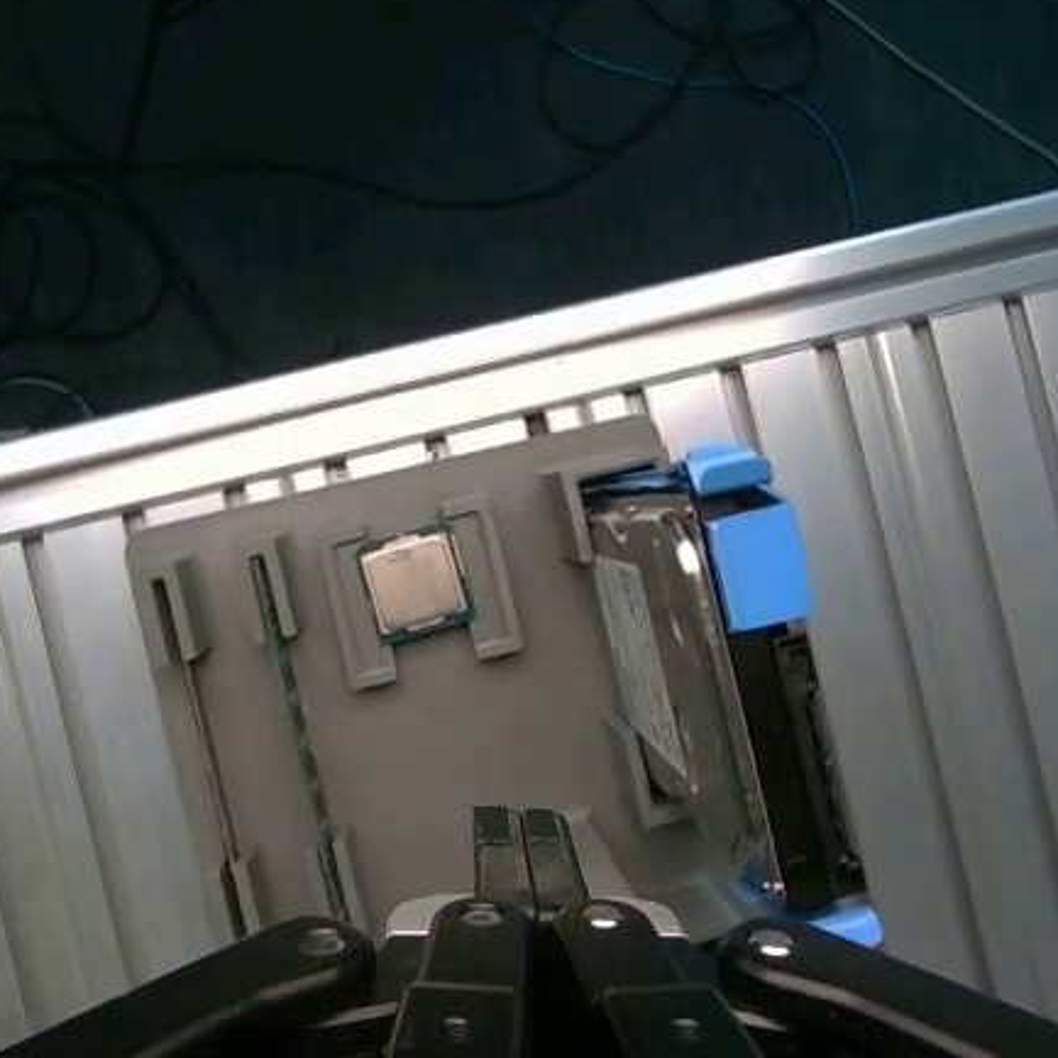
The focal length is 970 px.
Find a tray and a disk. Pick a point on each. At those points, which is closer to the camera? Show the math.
Tray: at (431, 739), depth ≈ 36.3 cm
Disk: at (648, 641), depth ≈ 28.3 cm
Depths: 28.3 < 36.3
Answer: disk
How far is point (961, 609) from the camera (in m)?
0.38
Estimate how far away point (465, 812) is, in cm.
36.3
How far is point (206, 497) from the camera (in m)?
0.37
